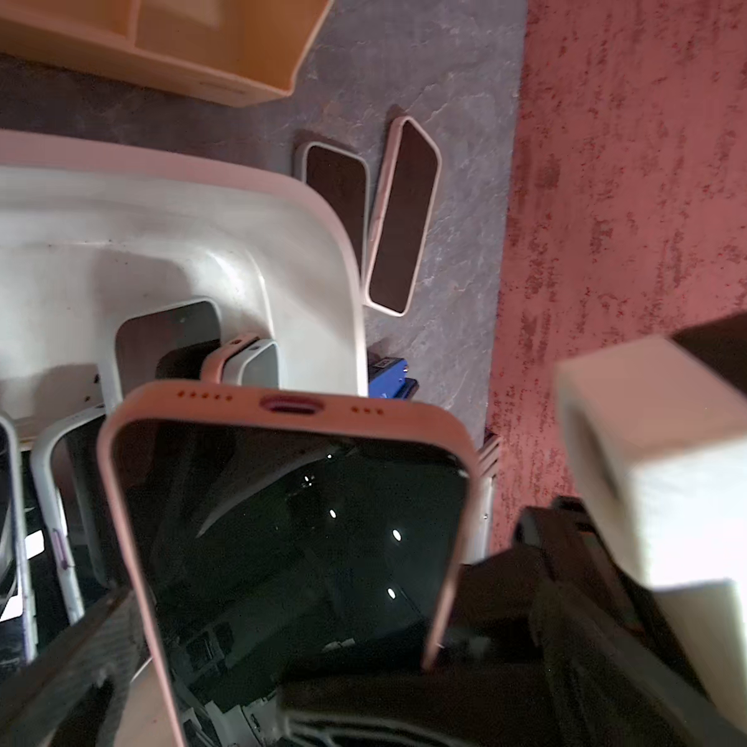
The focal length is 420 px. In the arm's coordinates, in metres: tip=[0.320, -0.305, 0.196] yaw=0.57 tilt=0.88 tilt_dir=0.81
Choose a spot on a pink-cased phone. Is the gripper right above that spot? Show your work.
Pink-cased phone: at (164, 400)
Going straight down, the gripper lands at: (82, 422)
Offset right in the picture ≈ -0.023 m (measured in the arm's xy plane; from this camera angle, the point appears right of the landing spot)
Offset up in the picture ≈ 0.047 m
Picture right, in the arm's axes = (cos(yaw), sin(yaw)) = (cos(0.57), sin(0.57)) = (0.842, 0.540)
Picture up, in the arm's axes = (-sin(yaw), cos(yaw)) = (-0.540, 0.842)
Move = offset right * picture right + offset up * picture up = -0.023 * (0.842, 0.540) + 0.047 * (-0.540, 0.842) = (-0.045, 0.027) m
New position = tip + move = (0.320, -0.305) + (-0.045, 0.027) = (0.275, -0.278) m
Distance to move = sqrt((-0.045)^2 + 0.027^2) = 0.052 m
Lined up (within 0.02 m)? 0.052 >= 0.02, so no
